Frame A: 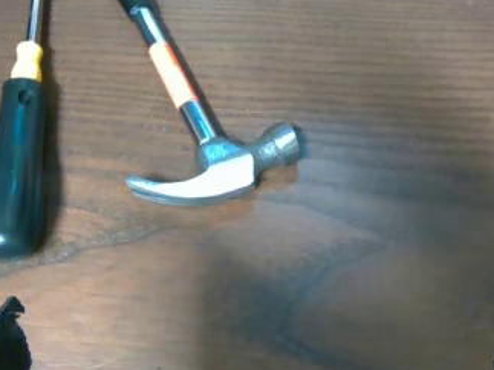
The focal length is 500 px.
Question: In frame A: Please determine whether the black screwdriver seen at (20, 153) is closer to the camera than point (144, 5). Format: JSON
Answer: {"estimate": true}

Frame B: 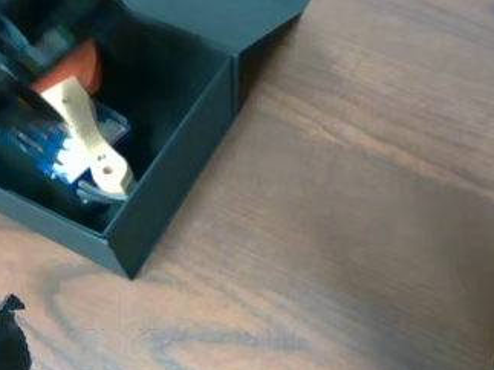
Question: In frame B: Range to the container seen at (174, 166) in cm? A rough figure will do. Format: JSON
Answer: {"estimate_cm": 38}

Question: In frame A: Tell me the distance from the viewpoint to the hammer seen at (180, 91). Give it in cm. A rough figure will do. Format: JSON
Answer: {"estimate_cm": 21}

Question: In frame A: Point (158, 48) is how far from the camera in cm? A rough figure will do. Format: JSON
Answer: {"estimate_cm": 22}

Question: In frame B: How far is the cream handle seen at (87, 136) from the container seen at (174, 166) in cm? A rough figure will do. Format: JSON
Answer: {"estimate_cm": 8}

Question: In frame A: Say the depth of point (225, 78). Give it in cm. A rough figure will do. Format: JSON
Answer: {"estimate_cm": 22}

